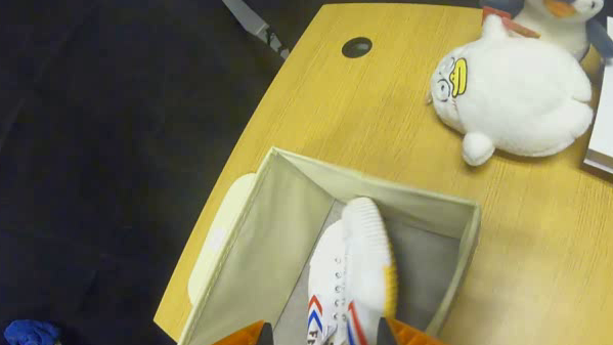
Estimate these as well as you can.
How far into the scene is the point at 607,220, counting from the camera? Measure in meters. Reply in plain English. Looks like 0.269 m.
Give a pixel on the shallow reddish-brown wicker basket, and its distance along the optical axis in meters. No shallow reddish-brown wicker basket in view, so I can't say.
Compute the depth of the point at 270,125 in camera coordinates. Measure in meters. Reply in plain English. Maybe 0.587 m.
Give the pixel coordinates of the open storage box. 445,252
